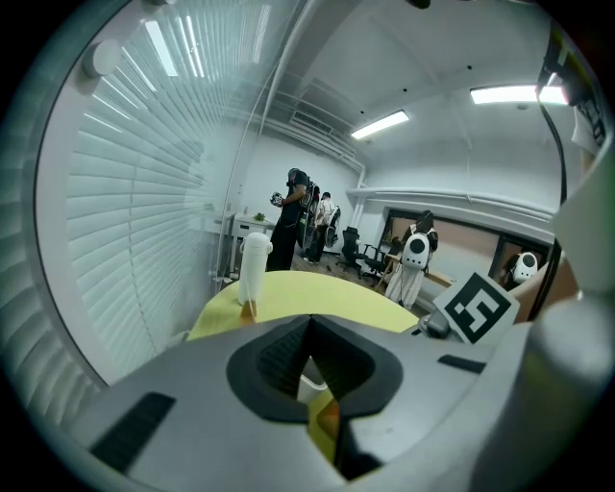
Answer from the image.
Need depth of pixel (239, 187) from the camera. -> I'd estimate 1.782 m.
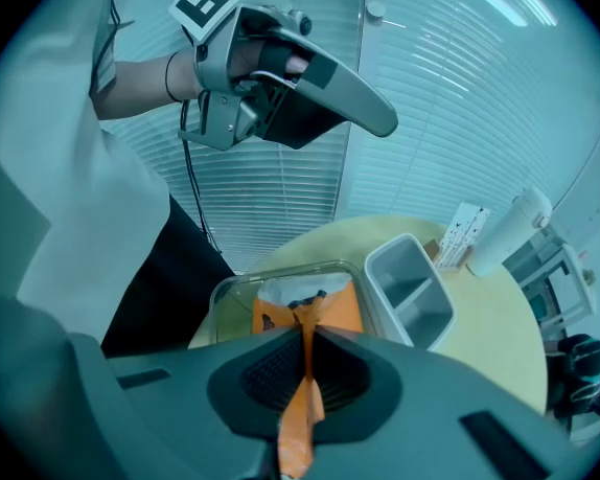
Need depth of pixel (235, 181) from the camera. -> I'd estimate 0.430 m.
